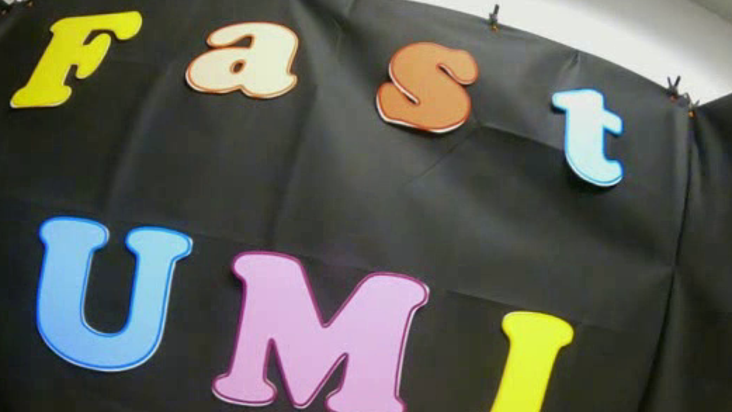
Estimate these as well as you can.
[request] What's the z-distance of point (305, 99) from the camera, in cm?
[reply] 86.6
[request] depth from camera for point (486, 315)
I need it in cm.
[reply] 79.1
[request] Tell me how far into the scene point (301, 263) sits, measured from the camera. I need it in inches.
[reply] 30.7
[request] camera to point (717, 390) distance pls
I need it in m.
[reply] 0.659
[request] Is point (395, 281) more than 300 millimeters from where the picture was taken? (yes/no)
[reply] yes
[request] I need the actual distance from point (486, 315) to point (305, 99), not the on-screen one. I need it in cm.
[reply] 57.5
